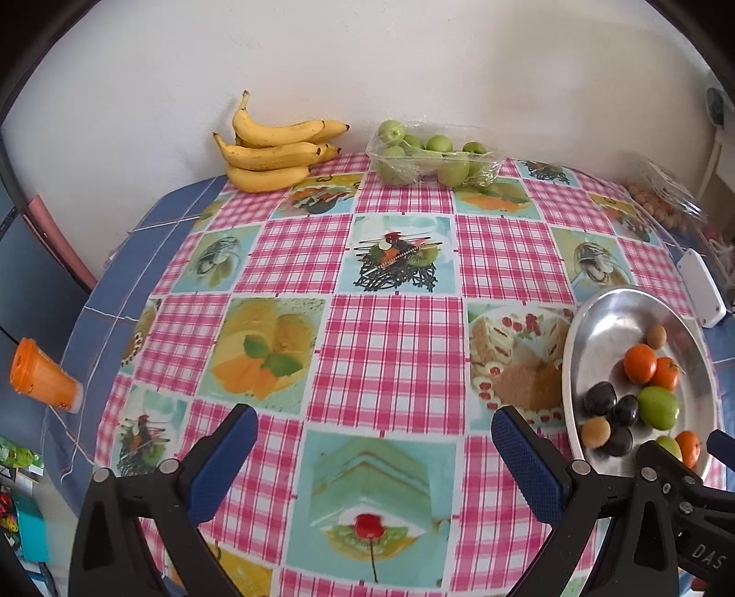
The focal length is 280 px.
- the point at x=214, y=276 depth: 316 mm
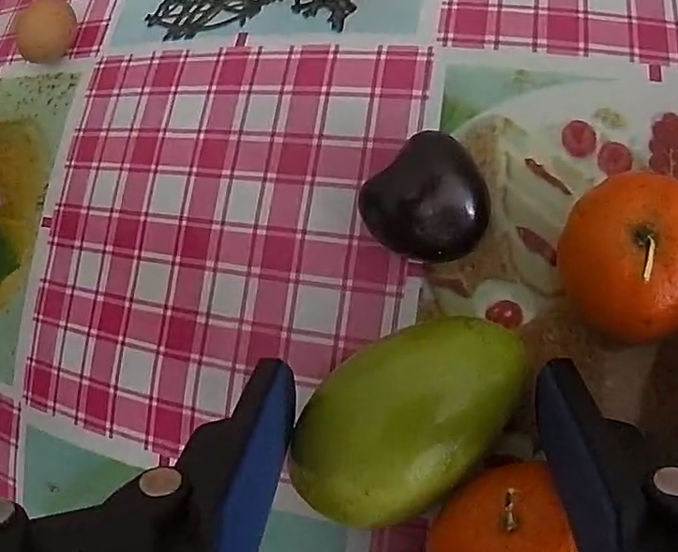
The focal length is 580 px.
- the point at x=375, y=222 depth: 129 mm
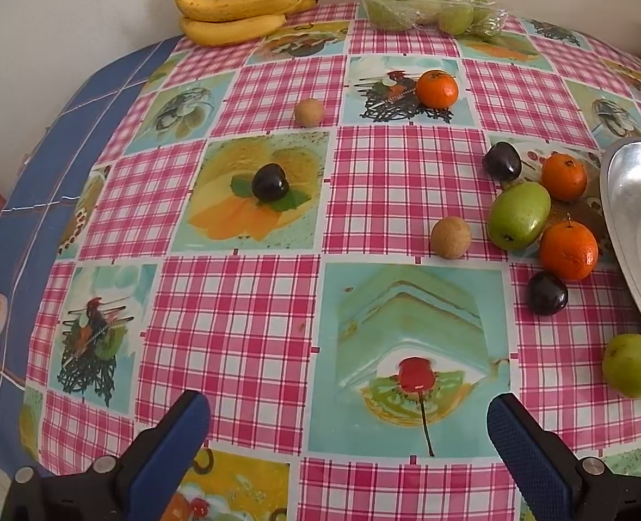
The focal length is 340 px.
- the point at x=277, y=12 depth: 366 mm
